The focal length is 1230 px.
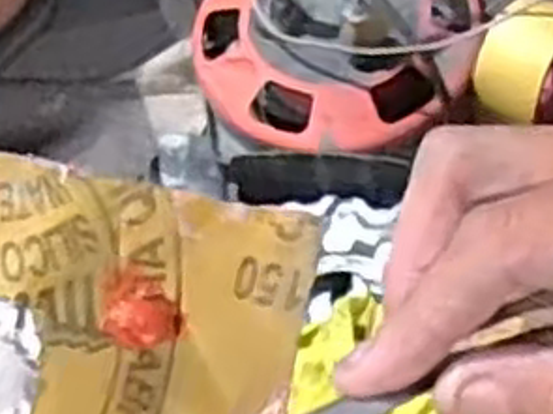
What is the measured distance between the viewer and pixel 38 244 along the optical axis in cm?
26.7

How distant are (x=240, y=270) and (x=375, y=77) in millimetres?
547

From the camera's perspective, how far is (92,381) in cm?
26.2

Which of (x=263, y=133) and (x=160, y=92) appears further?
(x=160, y=92)

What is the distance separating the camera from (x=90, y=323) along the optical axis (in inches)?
10.51

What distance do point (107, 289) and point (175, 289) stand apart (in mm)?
16

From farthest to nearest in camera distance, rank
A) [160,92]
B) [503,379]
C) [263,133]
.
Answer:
[160,92] > [263,133] > [503,379]

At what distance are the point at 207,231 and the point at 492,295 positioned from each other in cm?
6.7

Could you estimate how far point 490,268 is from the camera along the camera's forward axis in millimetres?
268

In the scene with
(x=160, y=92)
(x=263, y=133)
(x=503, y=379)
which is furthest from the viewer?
(x=160, y=92)

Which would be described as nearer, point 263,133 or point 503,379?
point 503,379

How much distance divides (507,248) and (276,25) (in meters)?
0.579

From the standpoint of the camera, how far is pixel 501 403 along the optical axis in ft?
0.911

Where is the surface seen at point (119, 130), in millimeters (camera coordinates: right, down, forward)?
(-117, -58, 935)

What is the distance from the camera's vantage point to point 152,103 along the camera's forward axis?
0.921m

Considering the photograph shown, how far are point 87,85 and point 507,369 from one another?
0.719m

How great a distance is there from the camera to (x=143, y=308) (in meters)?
0.273

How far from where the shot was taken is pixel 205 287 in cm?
28.5

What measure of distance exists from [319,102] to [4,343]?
584 mm

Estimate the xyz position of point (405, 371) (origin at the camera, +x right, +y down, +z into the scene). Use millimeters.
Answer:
(30, 38, 282)

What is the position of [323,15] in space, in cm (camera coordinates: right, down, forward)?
(3.3, -13.6, 86.7)

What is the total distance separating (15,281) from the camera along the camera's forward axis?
0.859 feet

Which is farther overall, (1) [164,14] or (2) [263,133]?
(1) [164,14]
